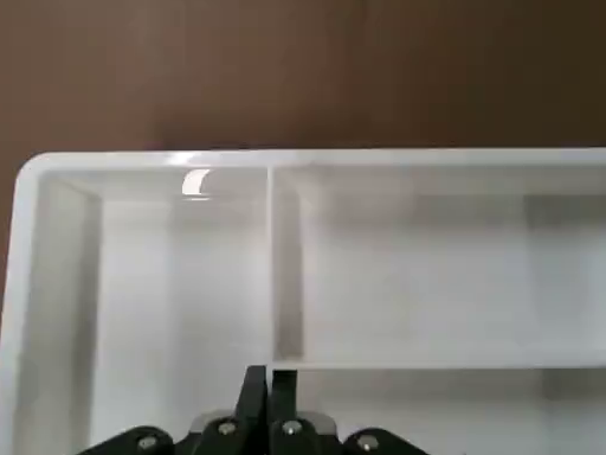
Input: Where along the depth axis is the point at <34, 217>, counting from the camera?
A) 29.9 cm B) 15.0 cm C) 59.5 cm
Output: B
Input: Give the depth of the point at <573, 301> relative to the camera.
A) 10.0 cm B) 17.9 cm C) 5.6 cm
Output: B
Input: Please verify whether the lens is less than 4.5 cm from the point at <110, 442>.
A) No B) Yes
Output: A
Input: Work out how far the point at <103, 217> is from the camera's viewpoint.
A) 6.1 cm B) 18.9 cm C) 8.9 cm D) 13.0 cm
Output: B
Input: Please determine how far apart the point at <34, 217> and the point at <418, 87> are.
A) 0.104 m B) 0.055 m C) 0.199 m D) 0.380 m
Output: C
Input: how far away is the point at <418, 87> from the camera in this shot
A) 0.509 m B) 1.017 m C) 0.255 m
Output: C
